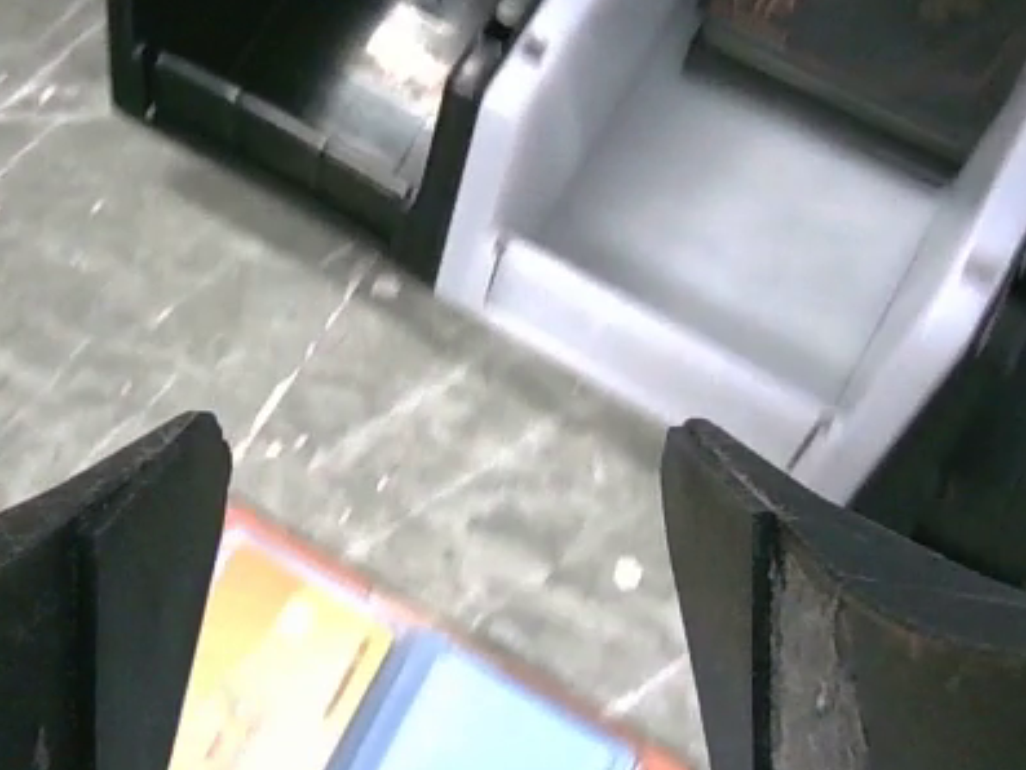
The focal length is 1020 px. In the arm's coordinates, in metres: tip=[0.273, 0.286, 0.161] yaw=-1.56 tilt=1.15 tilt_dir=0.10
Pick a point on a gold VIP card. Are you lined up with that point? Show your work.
Gold VIP card: pixel (288, 660)
Going straight down, the gripper lands at: (571, 508)
Error right in the picture ≈ -0.079 m
Error up in the picture ≈ -0.042 m
Picture right, in the arm's axes = (cos(yaw), sin(yaw)) = (cos(-1.56), sin(-1.56)) = (0.011, -1.000)
Picture up, in the arm's axes = (-sin(yaw), cos(yaw)) = (1.000, 0.011)
Move = error right · picture right + error up · picture up = -0.079 · (0.011, -1.000) + (-0.042) · (1.000, 0.011) = (-0.043, 0.079) m
Goal = tip + move = (0.273, 0.286) + (-0.043, 0.079) = (0.230, 0.365) m
Length of the move = √((-0.043)² + 0.079²) = 0.090 m
Lined up (within 0.02 m)? 0.090 ≥ 0.02, so no
